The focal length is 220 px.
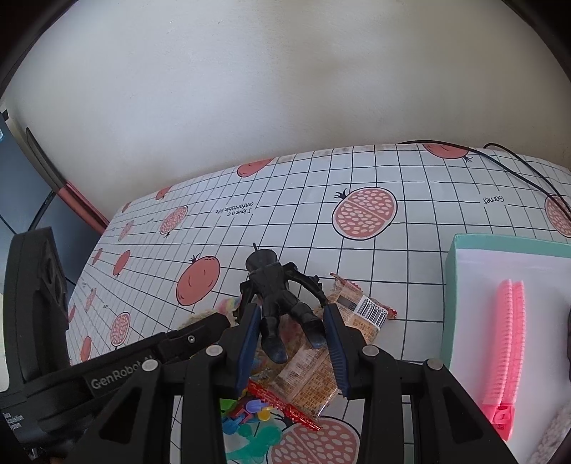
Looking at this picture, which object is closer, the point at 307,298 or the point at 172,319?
the point at 307,298

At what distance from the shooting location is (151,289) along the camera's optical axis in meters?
0.26

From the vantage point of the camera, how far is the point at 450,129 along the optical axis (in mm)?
251

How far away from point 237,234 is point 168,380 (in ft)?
0.67

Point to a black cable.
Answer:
(517, 172)

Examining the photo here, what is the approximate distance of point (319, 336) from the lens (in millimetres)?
105

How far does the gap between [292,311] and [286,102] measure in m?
0.33

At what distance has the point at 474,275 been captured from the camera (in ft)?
0.41

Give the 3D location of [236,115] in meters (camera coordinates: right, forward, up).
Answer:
(-0.100, 0.341, 0.237)

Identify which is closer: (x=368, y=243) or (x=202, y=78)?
(x=368, y=243)

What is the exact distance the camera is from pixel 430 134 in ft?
0.89

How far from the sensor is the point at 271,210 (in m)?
0.26

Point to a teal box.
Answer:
(500, 246)

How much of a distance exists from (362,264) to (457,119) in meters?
0.32

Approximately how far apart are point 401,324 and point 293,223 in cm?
14.4

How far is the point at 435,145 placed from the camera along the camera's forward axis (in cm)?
22.3

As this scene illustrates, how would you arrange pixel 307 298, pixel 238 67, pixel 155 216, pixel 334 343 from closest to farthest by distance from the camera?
1. pixel 334 343
2. pixel 307 298
3. pixel 238 67
4. pixel 155 216

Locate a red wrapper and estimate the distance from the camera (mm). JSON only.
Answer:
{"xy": [286, 407], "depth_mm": 101}

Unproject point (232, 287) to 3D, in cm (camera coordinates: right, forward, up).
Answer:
(-5.7, 20.6, -4.2)

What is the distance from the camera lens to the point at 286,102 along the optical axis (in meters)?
0.31
